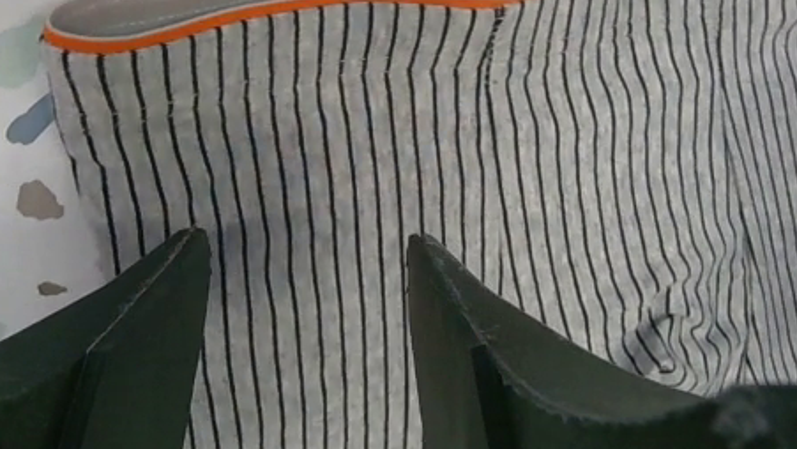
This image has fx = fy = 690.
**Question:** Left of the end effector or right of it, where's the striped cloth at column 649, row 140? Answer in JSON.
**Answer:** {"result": "right"}

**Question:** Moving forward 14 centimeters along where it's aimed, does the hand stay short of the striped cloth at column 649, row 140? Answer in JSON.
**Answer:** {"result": false}

